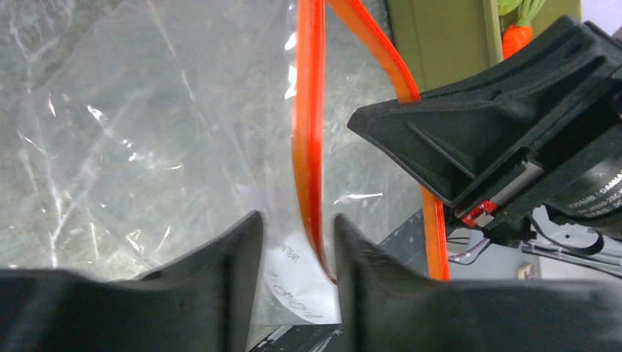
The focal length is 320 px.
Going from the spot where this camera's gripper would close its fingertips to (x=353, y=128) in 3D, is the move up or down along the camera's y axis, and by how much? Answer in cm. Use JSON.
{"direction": "up", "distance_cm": 4.8}

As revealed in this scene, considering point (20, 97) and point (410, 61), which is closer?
point (20, 97)

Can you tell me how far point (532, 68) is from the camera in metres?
0.15

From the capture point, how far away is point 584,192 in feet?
0.49

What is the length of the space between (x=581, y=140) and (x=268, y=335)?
14.57 inches

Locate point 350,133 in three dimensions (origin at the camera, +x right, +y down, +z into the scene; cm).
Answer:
(5.8, -6.4, 44.8)

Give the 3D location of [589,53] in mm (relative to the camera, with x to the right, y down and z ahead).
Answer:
(113, -50, 127)

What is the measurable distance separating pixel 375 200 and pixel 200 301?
438 millimetres

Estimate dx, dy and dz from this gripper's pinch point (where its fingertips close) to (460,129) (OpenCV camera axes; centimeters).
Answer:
(8.7, -4.4, 2.0)

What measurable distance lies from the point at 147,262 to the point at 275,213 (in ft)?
0.48

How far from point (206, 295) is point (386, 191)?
453mm

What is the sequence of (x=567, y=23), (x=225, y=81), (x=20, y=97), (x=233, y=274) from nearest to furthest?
(x=233, y=274) → (x=567, y=23) → (x=20, y=97) → (x=225, y=81)

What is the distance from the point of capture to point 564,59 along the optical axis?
0.443 feet

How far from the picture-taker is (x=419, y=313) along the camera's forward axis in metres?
0.04

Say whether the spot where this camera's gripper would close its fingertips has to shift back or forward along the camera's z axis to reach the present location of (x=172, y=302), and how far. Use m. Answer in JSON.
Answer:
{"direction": "back", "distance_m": 0.098}

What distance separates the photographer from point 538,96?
0.14 metres

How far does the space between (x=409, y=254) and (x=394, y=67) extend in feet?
1.41

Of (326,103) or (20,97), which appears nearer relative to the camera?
(20,97)

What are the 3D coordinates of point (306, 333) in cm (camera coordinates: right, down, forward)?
(-0.4, 20.7, 42.0)

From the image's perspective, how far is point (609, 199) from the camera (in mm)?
148

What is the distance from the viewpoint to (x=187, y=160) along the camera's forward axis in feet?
1.06

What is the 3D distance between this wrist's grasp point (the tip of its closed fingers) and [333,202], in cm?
29.0

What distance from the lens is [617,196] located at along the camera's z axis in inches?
5.77

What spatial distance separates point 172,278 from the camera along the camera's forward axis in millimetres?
71

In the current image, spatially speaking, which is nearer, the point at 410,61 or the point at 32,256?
the point at 32,256

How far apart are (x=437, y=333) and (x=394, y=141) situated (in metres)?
0.17

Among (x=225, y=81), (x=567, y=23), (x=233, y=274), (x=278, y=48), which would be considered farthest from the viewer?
(x=278, y=48)
